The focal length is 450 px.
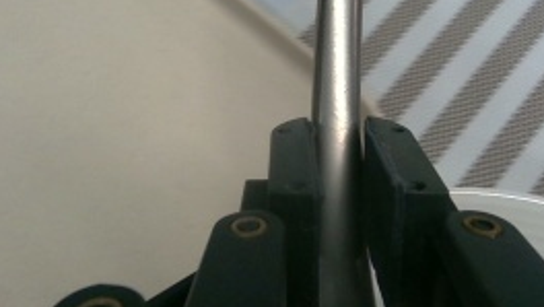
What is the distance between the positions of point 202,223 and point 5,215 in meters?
0.081

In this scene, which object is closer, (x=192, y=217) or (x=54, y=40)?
(x=192, y=217)

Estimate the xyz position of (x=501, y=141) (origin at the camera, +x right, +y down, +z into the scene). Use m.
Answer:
(0.092, -0.005, 0.175)

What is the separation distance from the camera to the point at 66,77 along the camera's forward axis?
0.200m

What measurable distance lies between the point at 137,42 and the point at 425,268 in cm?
16.7

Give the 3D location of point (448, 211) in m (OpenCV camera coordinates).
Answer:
(0.029, 0.010, 0.074)

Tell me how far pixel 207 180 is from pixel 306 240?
0.110 meters

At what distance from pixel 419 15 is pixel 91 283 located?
0.572ft

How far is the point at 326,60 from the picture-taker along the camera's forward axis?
10.6 centimetres

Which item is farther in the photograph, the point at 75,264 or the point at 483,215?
the point at 75,264

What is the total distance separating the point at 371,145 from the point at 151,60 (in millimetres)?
136

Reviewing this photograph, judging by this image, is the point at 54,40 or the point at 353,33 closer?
the point at 353,33

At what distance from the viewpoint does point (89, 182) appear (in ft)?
0.612

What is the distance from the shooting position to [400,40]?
0.626 feet

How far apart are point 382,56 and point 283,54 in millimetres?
43

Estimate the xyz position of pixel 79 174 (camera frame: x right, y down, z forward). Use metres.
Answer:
(-0.078, 0.008, 0.188)

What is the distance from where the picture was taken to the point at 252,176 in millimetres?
180

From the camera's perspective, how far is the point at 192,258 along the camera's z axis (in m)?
0.175

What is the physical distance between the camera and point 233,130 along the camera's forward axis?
186 mm

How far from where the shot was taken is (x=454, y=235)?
67 mm

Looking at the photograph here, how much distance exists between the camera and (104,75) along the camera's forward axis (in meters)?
0.198

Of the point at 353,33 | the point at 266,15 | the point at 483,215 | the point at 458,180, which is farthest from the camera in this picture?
the point at 266,15

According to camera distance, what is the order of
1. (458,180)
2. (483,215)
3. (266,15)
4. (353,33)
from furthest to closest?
(266,15) > (458,180) > (353,33) > (483,215)
